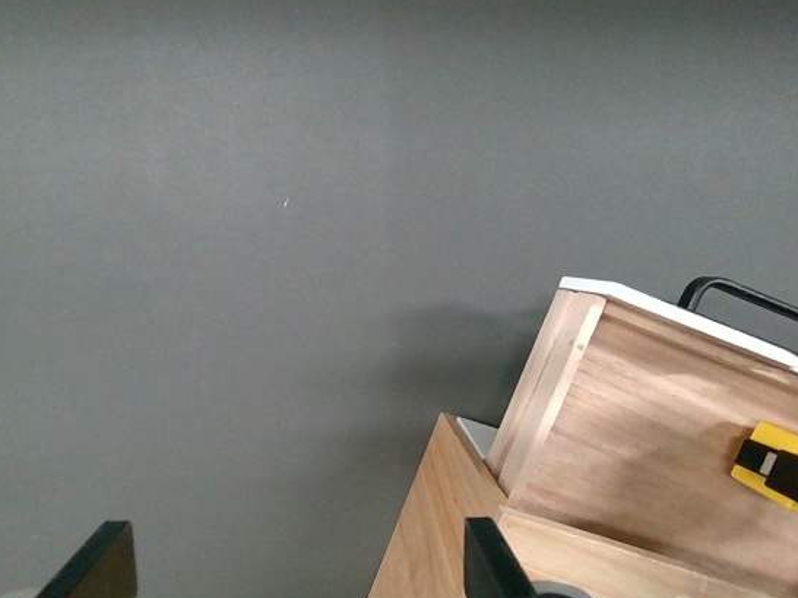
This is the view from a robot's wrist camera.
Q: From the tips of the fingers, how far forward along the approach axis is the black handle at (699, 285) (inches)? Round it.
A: About 10 in along the axis.
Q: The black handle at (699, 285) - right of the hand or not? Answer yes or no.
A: yes
